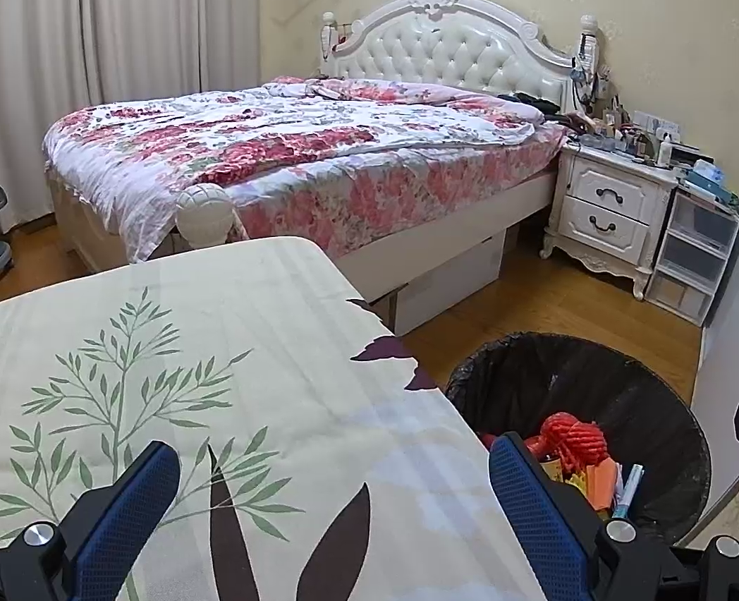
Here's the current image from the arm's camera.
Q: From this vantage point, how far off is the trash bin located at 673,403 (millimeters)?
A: About 365 mm.
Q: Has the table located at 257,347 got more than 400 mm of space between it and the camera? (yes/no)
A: No.
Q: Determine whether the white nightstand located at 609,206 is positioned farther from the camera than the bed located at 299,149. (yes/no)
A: Yes.
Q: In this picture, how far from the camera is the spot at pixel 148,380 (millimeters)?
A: About 266 mm.
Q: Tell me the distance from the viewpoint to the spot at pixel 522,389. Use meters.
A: About 0.453 m.
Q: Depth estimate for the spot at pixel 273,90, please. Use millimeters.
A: About 2192 mm.
